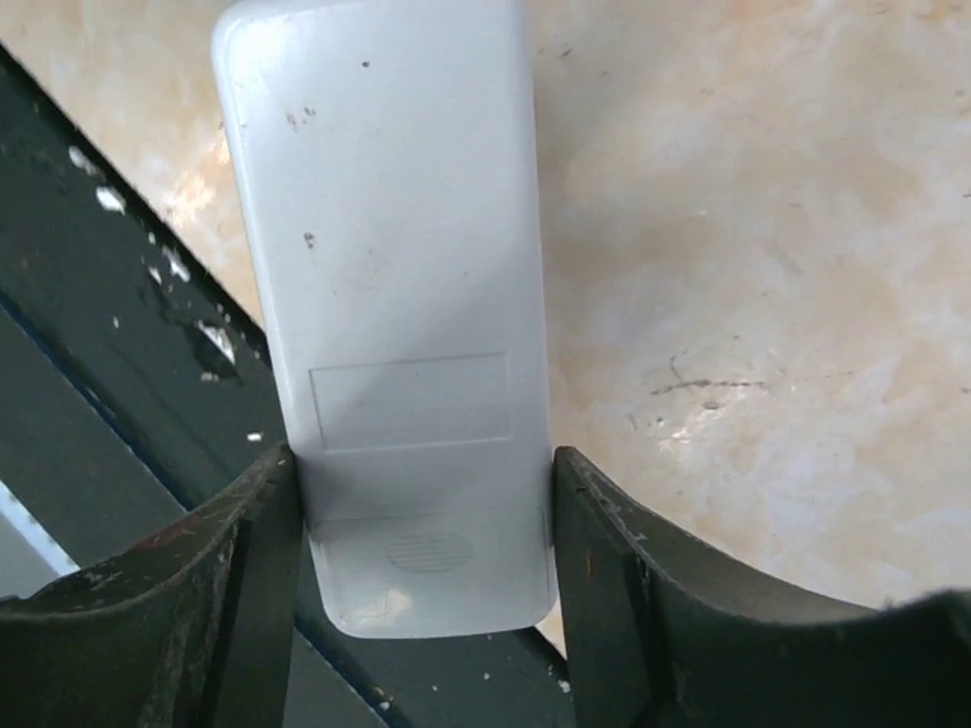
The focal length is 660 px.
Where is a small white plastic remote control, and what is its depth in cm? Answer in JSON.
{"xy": [378, 87], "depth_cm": 10.7}
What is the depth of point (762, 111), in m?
0.18
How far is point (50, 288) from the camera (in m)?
0.23
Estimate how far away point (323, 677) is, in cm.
23.9
